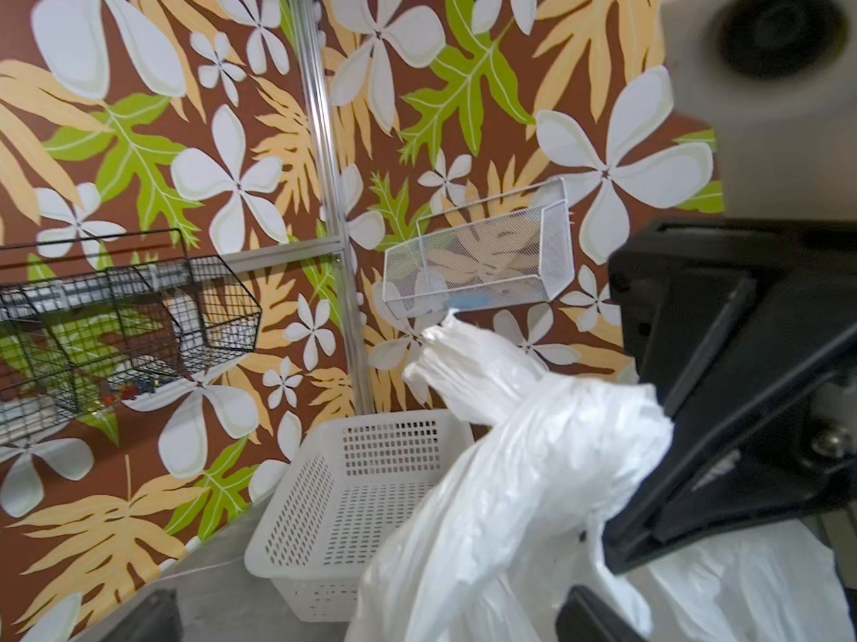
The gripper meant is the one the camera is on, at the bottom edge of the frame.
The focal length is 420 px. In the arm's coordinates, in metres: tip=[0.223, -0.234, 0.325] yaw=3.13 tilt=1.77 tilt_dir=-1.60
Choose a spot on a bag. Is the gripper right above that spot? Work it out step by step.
Bag: pixel (443, 587)
Going straight down, the gripper lands at: (371, 639)
Gap right in the image ~ 0.017 m
Gap up in the image ~ 0.000 m
Image right, in the arm's axes = (cos(yaw), sin(yaw)) = (cos(3.13), sin(3.13)) = (-1.000, 0.012)
Image up, in the arm's axes = (-sin(yaw), cos(yaw)) = (-0.012, -1.000)
Move = gap right * image right + gap up * image up = 0.017 * (-1.000, 0.012) + 0.000 * (-0.012, -1.000) = (-0.017, 0.000) m
New position = tip + move = (0.223, -0.234) + (-0.017, 0.000) = (0.206, -0.234) m
Length of the move = sqrt((-0.017)**2 + 0.000**2) = 0.017 m
Lined up (within 0.02 m)? 0.017 < 0.02, so yes
